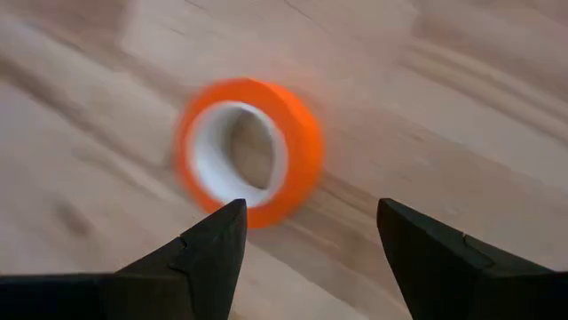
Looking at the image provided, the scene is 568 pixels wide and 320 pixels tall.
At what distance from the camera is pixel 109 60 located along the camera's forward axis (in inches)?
7.09

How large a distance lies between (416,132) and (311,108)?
4.8 centimetres

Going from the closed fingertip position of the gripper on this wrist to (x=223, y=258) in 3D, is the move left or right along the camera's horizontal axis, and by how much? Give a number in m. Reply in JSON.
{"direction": "left", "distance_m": 0.029}

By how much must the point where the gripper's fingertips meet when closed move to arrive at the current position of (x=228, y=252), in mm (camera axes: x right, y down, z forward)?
(-28, 8, -26)

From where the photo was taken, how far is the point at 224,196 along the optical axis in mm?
129

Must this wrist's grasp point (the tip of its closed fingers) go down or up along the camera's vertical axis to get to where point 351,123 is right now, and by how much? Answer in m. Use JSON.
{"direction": "up", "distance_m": 0.036}

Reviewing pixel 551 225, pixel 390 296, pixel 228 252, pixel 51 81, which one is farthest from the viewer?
pixel 51 81

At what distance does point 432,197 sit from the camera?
123 millimetres

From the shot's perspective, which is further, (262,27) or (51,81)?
(51,81)

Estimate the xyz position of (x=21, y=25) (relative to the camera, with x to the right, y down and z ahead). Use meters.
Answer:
(-0.193, -0.098, 0.207)

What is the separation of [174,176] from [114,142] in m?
0.053

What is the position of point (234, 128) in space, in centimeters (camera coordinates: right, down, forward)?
(-2.9, -1.7, 15.2)

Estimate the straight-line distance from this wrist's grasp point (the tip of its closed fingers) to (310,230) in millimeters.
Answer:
40

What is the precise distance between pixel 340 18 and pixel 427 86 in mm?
48

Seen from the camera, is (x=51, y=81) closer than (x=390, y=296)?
No

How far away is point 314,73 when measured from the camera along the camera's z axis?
134 millimetres

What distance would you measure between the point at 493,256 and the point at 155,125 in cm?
17.3

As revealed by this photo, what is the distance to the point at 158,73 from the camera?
0.167 m

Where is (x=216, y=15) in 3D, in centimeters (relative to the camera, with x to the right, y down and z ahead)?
(-3.8, -7.5, 14.8)

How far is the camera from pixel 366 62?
12.5 cm

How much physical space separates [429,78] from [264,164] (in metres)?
0.085

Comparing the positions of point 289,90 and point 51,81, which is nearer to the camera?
point 289,90

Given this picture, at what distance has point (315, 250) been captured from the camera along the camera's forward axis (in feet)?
0.481

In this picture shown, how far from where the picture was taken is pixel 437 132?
0.119 m

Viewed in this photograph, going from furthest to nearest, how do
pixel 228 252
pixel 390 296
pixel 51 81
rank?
pixel 51 81, pixel 390 296, pixel 228 252

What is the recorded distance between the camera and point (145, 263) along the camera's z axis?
6.2 cm

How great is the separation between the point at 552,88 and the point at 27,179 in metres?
0.335
